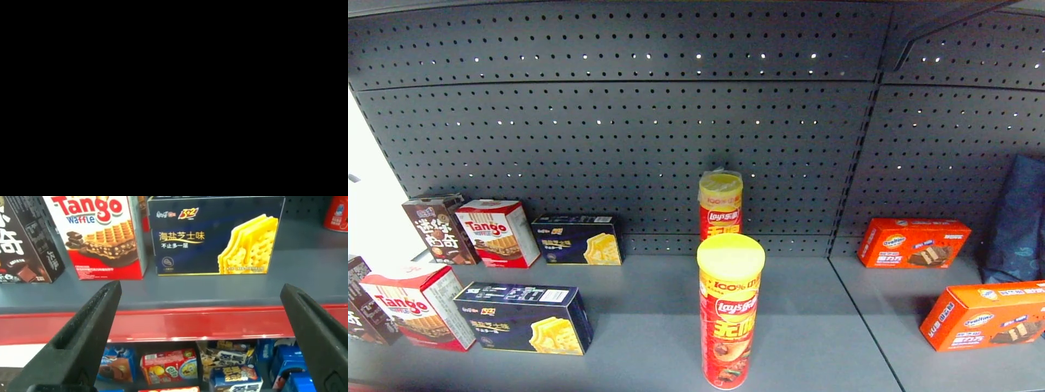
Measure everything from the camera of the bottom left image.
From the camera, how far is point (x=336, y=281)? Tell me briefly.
The photo places point (x=336, y=281) at a depth of 27.2 centimeters.
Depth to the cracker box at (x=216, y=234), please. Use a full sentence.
In this image, the depth of the cracker box at (x=216, y=234) is roughly 26.5 centimeters.
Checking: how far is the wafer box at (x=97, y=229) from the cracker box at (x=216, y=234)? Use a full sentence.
A string stretched from the wafer box at (x=97, y=229) to the cracker box at (x=216, y=234) would measure 14.8 centimeters.
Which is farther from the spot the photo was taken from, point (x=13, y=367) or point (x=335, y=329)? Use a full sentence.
Between point (x=335, y=329) and point (x=13, y=367), the one that lies farther from the camera is point (x=13, y=367).
